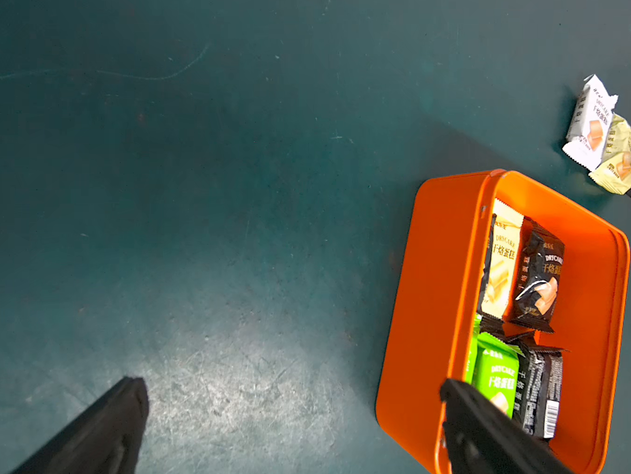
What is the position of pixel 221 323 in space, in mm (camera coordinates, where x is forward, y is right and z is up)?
(175, -53, -45)

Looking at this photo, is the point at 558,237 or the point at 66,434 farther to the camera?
the point at 558,237

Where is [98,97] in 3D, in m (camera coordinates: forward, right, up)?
(0.142, -0.104, 0.063)

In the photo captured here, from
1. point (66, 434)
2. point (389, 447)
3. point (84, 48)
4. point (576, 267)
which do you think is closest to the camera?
point (66, 434)

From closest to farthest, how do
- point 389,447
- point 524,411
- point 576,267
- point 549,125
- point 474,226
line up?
1. point 474,226
2. point 389,447
3. point 524,411
4. point 576,267
5. point 549,125

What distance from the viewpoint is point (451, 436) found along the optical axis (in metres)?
0.097

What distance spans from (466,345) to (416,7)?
0.221m

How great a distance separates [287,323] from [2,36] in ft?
0.622

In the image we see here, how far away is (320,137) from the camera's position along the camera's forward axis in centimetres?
19.8

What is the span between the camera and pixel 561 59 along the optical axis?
0.320 m

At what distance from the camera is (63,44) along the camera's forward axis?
0.440ft

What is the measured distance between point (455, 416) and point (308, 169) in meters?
0.140

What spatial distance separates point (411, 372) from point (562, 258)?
0.638 ft

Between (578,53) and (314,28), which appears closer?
(314,28)

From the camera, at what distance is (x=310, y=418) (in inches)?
8.05

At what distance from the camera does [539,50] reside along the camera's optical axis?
11.90 inches

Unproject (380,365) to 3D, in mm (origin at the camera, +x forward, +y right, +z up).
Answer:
(230, 45, -84)

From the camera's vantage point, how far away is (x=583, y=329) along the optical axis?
0.283 meters

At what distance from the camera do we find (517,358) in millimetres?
256

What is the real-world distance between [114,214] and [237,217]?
6.1cm

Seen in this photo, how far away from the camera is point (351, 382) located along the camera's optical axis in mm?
218

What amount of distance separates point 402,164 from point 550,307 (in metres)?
0.194
